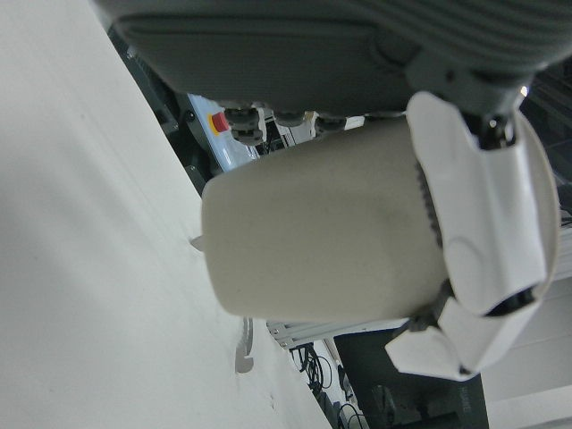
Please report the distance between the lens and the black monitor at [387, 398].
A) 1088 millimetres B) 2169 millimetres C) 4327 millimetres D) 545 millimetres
A) 1088 millimetres

